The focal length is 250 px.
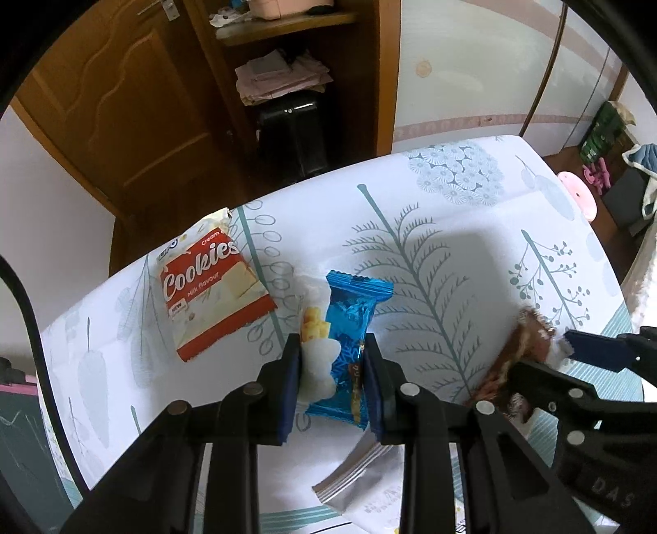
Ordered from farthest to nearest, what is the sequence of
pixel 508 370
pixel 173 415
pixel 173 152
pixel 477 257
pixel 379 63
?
pixel 173 152 > pixel 379 63 > pixel 477 257 > pixel 508 370 > pixel 173 415

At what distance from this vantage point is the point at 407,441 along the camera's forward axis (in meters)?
0.059

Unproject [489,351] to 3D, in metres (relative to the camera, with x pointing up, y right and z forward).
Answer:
(-0.041, 0.093, 0.118)

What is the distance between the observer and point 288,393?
78 mm

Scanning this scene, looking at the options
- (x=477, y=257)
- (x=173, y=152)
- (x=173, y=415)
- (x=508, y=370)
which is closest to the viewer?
(x=173, y=415)

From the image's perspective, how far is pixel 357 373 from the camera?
103 millimetres

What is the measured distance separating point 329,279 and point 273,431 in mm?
78

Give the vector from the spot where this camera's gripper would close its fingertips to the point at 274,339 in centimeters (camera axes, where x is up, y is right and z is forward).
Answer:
(0.1, -2.8, 0.4)

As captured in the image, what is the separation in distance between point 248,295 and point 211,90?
1111 millimetres

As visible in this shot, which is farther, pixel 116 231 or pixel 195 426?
pixel 116 231

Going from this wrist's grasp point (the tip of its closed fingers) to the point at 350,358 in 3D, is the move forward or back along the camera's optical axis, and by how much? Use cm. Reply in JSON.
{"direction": "back", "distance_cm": 2.6}

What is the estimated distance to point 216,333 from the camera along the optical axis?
5.26 inches

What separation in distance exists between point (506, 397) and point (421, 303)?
0.076 m

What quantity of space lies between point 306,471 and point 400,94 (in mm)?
710

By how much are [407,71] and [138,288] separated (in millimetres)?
658

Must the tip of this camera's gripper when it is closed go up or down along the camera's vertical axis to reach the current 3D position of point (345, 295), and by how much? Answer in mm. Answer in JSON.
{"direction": "up", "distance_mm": 27}

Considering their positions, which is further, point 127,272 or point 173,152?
point 173,152

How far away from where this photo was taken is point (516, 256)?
5.34 inches

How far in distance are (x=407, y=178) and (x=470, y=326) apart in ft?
0.359

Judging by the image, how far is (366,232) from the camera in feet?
0.498

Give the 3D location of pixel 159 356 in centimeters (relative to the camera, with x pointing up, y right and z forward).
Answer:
(-5.2, -11.1, 13.6)

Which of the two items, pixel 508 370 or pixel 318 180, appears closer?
pixel 508 370

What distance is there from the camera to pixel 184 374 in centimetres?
13.0

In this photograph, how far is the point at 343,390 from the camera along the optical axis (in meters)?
0.102

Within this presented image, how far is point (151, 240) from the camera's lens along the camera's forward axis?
100.5 centimetres

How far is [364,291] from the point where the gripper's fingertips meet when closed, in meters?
0.035

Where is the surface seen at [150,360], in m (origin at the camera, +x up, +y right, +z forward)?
(-0.056, -0.121, 0.135)
